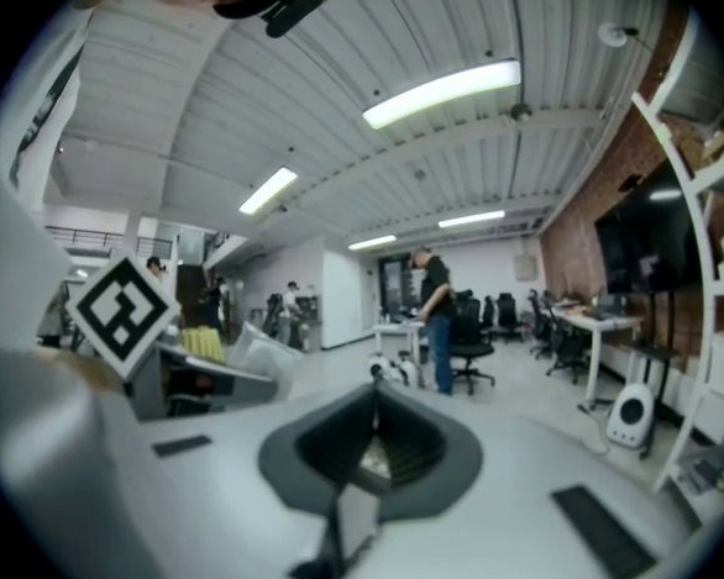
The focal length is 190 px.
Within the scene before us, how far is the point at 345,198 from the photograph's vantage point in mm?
3030

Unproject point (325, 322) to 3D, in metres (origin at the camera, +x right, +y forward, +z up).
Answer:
(-0.836, 4.166, -0.759)

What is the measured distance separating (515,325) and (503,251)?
1.949m

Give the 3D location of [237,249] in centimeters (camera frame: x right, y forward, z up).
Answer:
(-352.4, 473.1, 112.2)

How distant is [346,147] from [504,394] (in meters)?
3.278

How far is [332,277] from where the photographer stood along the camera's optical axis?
448.7 centimetres

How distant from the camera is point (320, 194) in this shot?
2583 mm

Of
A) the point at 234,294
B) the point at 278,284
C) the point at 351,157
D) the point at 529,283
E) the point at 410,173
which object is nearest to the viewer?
the point at 351,157

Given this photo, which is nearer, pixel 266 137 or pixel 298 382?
pixel 266 137

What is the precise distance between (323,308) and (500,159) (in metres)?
4.213

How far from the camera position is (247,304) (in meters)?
5.915

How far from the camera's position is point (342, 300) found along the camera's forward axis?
471.1cm

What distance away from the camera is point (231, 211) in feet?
9.936

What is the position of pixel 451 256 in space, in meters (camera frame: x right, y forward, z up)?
(2.427, 4.665, 0.923)

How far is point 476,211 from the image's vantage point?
304.7 cm

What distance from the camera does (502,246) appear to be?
13.030ft

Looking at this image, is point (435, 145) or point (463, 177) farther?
point (463, 177)

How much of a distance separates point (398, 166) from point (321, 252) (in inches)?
103.75

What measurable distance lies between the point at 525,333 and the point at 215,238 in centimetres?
1079.7

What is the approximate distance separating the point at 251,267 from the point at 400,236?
5.054 metres

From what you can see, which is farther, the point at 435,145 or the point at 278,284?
the point at 278,284

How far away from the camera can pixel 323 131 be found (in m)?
1.650

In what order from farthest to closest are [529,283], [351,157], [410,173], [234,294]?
1. [234,294]
2. [529,283]
3. [410,173]
4. [351,157]
